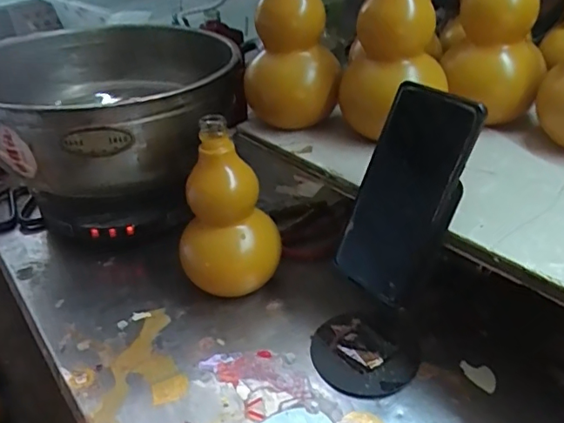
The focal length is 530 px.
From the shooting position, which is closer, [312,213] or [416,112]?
[416,112]

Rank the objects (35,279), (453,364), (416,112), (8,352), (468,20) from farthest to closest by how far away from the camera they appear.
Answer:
(8,352) > (35,279) > (468,20) > (453,364) > (416,112)

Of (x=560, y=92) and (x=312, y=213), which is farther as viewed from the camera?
(x=312, y=213)

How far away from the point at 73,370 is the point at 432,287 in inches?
13.10

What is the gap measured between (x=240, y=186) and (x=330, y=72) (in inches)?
6.16

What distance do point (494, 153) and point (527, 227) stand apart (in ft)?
0.408

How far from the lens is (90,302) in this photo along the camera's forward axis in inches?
21.06

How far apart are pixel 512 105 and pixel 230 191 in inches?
11.50

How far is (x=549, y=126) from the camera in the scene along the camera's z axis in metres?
0.489

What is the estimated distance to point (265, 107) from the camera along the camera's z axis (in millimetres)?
566

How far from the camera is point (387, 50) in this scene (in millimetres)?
488

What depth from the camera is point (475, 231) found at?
1.290ft

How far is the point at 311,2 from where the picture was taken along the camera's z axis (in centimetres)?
52.2

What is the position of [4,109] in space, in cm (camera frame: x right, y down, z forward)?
(-24.9, -9.2, 47.6)

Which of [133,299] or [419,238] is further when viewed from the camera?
[133,299]

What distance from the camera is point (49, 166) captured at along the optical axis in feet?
1.779

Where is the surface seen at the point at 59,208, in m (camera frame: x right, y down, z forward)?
(-0.248, -0.003, 0.592)

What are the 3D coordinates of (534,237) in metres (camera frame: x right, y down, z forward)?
(0.183, 0.019, 0.385)

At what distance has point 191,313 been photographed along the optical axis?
528 mm

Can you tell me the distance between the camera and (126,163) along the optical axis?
21.29 inches

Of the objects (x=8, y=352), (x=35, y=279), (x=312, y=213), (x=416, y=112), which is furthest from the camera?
(x=8, y=352)

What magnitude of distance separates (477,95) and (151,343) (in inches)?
15.66

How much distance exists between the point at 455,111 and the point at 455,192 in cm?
5.8
